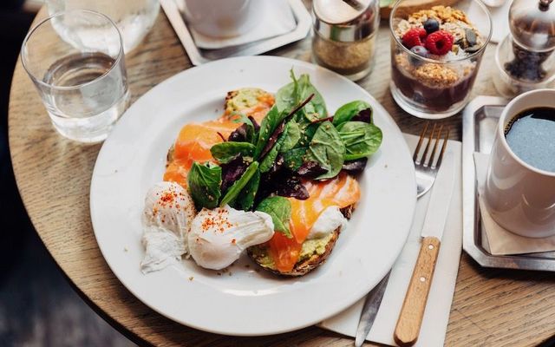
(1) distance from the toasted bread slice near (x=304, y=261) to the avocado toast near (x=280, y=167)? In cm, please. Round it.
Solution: approx. 8 cm
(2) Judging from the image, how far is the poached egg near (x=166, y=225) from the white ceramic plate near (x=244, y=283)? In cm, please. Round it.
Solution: approx. 8 cm
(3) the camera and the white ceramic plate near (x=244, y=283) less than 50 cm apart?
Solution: no
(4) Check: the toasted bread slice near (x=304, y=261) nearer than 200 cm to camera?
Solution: yes
